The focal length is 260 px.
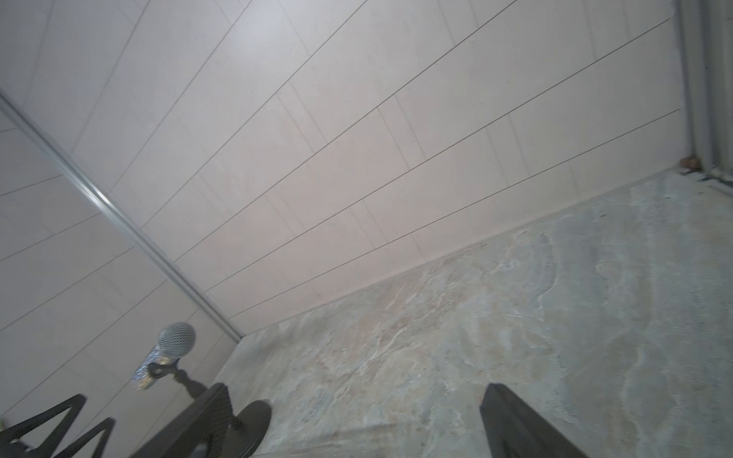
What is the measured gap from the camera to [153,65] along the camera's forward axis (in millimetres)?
547

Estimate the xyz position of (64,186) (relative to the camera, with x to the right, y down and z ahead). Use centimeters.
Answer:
(-82.5, -11.0, 69.0)

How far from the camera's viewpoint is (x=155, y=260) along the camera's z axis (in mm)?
782

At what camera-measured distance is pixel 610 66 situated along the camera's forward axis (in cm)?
41.1

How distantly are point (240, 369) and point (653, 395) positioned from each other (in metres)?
0.799

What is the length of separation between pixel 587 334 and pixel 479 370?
129 mm

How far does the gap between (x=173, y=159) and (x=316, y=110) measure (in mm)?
397

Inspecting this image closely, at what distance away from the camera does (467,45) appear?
0.434 metres

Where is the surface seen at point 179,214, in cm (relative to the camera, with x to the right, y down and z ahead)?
(-51.6, -3.7, 70.6)

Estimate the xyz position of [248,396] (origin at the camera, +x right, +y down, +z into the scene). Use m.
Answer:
(-0.273, 0.363, 0.577)

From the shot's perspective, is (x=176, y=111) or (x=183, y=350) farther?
(x=176, y=111)

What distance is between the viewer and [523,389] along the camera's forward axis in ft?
0.981

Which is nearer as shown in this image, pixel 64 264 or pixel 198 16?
pixel 198 16

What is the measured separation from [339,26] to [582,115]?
1.375 feet

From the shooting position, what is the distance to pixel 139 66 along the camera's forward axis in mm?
555

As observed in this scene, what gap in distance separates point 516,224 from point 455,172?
0.525ft

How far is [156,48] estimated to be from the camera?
0.531 m

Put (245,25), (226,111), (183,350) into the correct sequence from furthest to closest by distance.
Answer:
1. (226,111)
2. (245,25)
3. (183,350)

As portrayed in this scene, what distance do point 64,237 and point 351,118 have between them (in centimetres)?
79.6

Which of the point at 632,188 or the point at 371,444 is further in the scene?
the point at 632,188

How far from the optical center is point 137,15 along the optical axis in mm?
513

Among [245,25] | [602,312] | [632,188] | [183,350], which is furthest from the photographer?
[245,25]

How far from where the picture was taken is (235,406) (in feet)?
1.908
